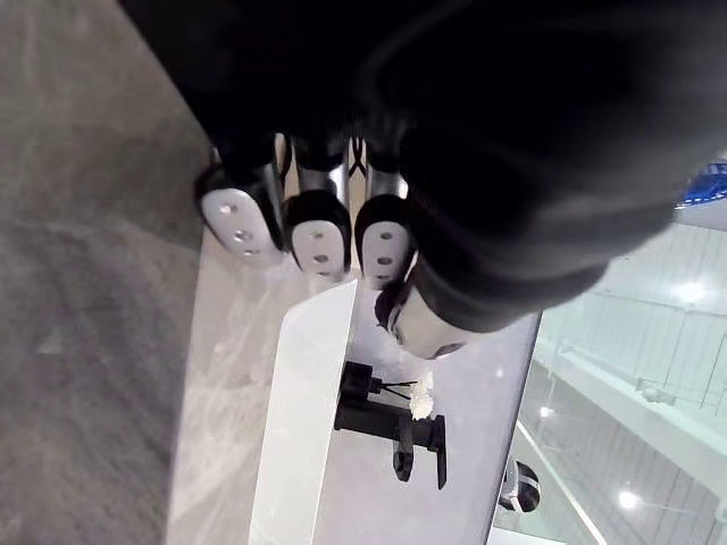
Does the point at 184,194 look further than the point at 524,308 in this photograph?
Yes

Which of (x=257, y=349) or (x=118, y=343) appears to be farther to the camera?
(x=257, y=349)

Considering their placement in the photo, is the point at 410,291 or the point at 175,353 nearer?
the point at 410,291

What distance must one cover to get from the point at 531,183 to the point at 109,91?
107 millimetres

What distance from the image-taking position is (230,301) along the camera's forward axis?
0.133m

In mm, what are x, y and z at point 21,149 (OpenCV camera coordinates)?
(-101, -40, 95)

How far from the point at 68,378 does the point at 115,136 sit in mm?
79

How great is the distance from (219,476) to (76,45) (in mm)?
161

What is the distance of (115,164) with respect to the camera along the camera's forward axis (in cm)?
9.8

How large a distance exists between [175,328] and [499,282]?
4.26 inches

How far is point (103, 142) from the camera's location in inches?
3.75

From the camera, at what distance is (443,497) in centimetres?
64.1

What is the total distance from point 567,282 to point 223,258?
0.109m

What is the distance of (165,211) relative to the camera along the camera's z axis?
4.09 inches

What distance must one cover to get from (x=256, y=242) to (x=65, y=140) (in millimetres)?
59

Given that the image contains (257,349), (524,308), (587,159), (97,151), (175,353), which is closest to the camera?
(587,159)

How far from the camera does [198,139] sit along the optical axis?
9.9 cm

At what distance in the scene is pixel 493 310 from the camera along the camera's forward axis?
76mm

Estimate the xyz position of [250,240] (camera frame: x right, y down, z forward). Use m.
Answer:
(-0.038, -0.015, 0.105)

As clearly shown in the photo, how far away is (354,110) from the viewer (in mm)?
66

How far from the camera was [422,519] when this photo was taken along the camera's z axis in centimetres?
64.6

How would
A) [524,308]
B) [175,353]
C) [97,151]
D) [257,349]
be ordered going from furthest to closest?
[257,349] > [175,353] > [97,151] > [524,308]

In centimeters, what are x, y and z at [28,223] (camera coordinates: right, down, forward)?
(-10.3, -1.9, 10.1)
